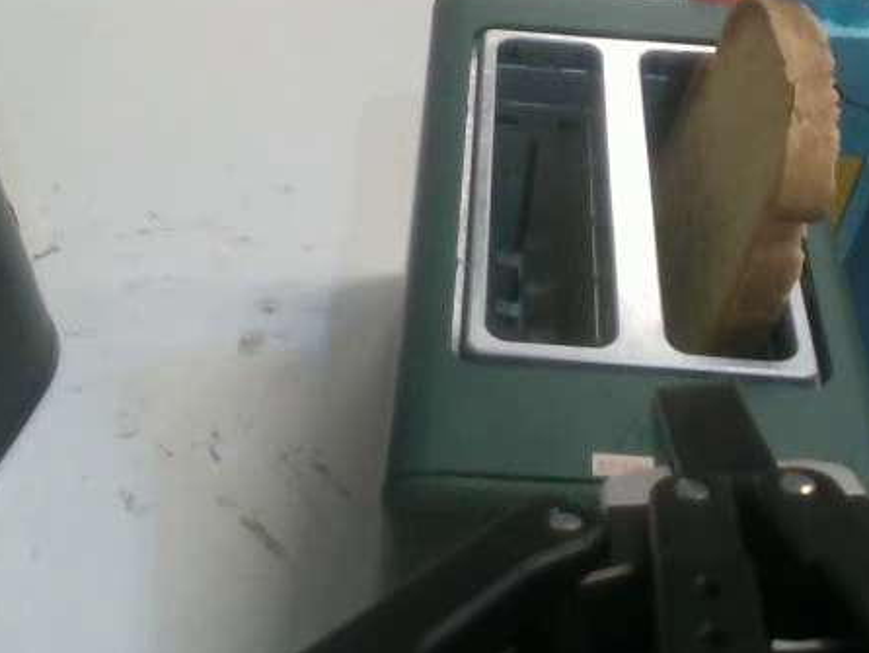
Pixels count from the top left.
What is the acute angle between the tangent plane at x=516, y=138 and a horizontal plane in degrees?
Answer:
86
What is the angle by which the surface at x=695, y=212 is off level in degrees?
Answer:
81
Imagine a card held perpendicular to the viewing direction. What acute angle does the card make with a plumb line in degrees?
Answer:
49
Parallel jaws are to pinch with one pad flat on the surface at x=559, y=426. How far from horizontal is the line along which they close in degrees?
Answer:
89
